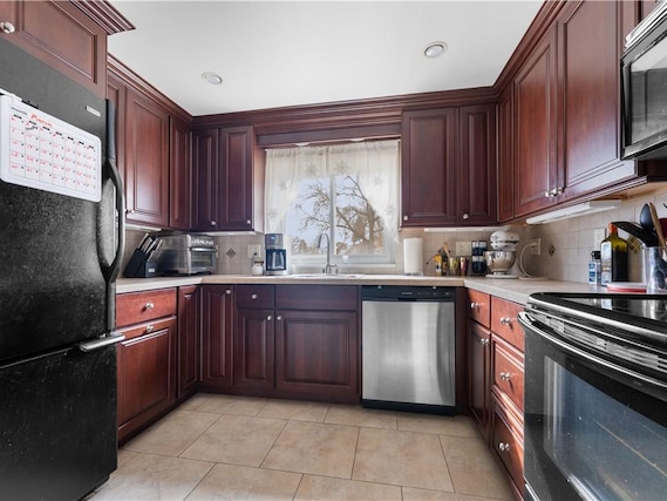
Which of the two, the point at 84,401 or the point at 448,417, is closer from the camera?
the point at 84,401

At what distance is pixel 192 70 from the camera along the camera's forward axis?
6.70 ft

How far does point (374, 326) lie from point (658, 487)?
5.31 feet

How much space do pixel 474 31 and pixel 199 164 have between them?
2258 mm

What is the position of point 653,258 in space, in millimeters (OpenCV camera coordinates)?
(1135, 29, 1106)

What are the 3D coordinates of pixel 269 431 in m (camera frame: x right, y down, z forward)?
(-0.39, 1.09, 1.86)

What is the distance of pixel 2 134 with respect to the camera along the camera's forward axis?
0.94 meters

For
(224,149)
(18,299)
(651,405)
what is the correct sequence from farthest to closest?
(224,149)
(18,299)
(651,405)

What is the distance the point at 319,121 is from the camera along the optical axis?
102 inches

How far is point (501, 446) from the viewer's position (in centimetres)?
143

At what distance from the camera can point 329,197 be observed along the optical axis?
2.95 metres

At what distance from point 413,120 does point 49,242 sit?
232 centimetres

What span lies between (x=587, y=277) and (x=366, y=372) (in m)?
1.42

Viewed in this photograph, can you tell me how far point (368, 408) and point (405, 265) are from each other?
1137 mm

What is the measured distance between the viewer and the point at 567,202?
4.85 ft

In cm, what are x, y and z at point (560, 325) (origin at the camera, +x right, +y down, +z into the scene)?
(56, 18, 76)

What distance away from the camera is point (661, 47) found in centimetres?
82

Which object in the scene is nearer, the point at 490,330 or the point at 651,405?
the point at 651,405

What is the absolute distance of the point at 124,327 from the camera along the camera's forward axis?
168 cm

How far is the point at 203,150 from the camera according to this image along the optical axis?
8.96 ft

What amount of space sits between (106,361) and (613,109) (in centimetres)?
227

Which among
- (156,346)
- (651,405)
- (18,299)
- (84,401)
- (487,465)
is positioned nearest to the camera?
(651,405)

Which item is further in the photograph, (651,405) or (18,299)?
(18,299)
